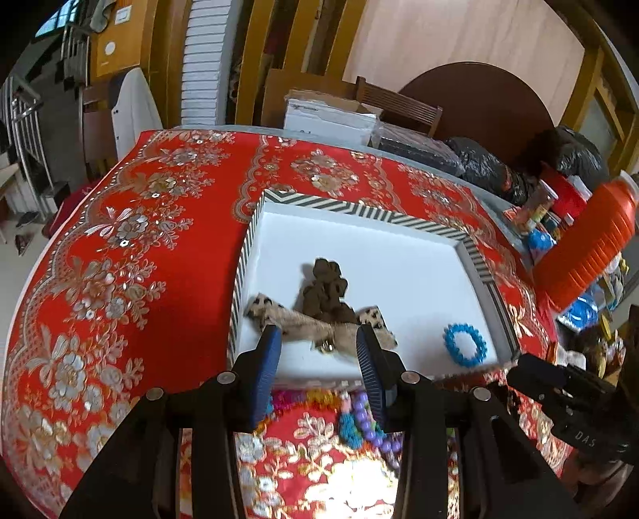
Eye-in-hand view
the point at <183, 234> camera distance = 0.268 m
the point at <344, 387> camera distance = 0.172 m
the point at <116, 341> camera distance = 0.165 m
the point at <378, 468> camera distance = 0.153 m
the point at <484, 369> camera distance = 0.235 m
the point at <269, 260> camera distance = 0.269 m
